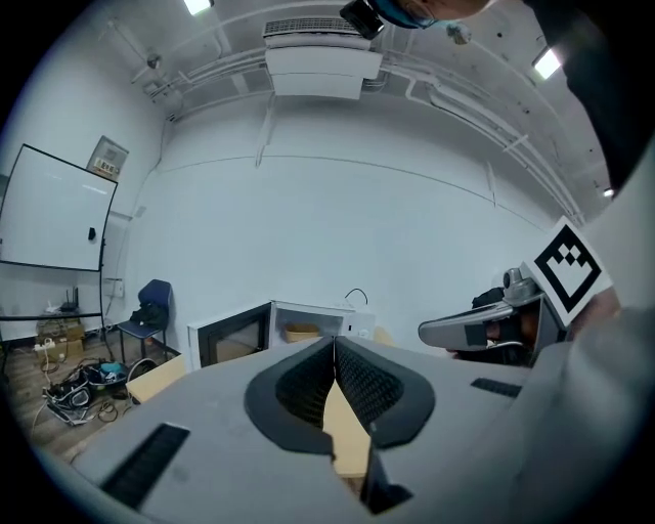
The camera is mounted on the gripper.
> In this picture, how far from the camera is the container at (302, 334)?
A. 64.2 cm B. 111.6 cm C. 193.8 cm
A
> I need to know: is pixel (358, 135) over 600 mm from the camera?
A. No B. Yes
B
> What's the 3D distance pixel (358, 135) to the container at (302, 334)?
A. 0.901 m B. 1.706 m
B
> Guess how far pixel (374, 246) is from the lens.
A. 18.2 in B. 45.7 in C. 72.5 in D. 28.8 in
B
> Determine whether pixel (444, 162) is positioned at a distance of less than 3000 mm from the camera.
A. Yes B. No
A
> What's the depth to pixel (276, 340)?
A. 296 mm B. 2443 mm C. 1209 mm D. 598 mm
D
